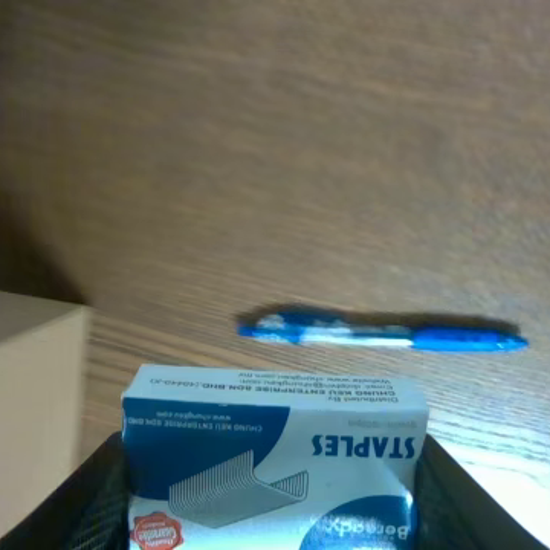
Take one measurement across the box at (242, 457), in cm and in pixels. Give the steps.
Real span ≈ 4.8 cm
Edges: (127, 457), (417, 457)
Apparent span = 417 - 127 = 290 px
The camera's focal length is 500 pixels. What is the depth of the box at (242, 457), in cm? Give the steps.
Depth = focal length · real span / apparent span = 500 · 4.8 / 290 = 8.3 cm
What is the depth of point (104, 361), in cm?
27.4
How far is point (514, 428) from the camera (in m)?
0.26
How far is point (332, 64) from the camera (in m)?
0.24
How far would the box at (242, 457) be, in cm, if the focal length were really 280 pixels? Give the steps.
Depth = focal length · real span / apparent span = 280 · 4.8 / 290 = 4.6 cm
